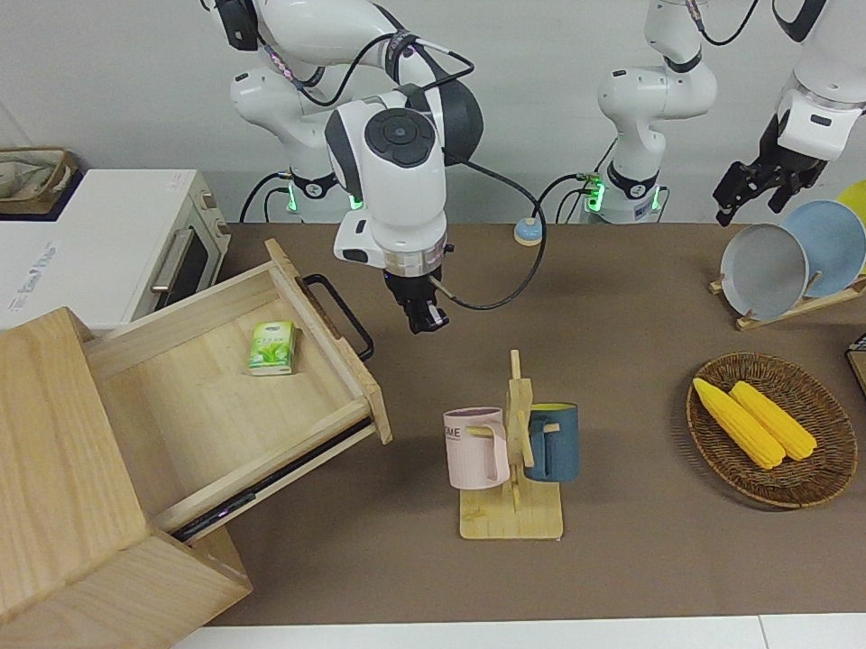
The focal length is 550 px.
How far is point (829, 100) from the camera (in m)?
0.600
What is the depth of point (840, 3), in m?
0.552
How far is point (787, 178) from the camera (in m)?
0.735
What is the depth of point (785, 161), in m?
0.679
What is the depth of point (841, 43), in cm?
56.0
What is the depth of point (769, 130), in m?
0.682
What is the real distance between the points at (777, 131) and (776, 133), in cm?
0.3
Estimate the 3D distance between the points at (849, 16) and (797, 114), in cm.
9.8
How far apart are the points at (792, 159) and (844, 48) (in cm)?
13.9
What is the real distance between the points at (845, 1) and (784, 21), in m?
0.082
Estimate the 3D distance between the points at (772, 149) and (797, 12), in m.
0.149
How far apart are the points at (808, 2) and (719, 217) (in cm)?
27.2
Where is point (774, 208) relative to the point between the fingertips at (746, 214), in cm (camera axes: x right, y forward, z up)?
4.3, 0.5, 1.0
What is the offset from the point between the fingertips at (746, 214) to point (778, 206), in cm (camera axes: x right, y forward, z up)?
4.5, -0.2, 1.1
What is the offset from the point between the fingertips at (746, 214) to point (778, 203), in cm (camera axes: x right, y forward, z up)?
4.4, -0.4, 1.6
